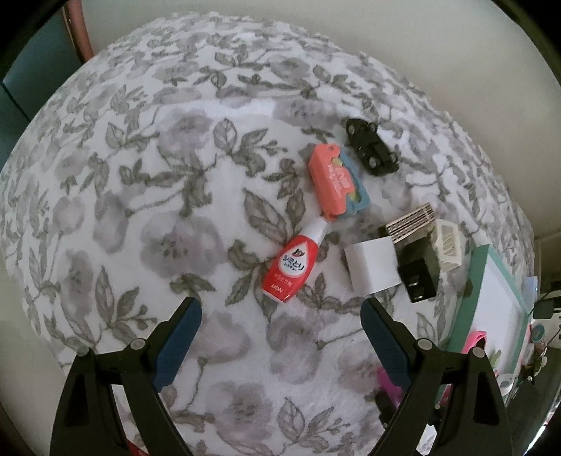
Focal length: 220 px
> I need to know which is nearer the camera, the spot at pixel (195, 319) or the spot at pixel (361, 284).
spot at pixel (195, 319)
> Quick one: the spot at pixel (175, 132) nearer the lens than the spot at pixel (178, 273)? Yes or no?
No.
> Depth check: is the spot at pixel (322, 63) in front of the spot at pixel (302, 138) from the camera's point of view? Yes or no?
No.
> please estimate depth for the spot at pixel (155, 209)
(Unit: millimetres) Leave out the unit.
168
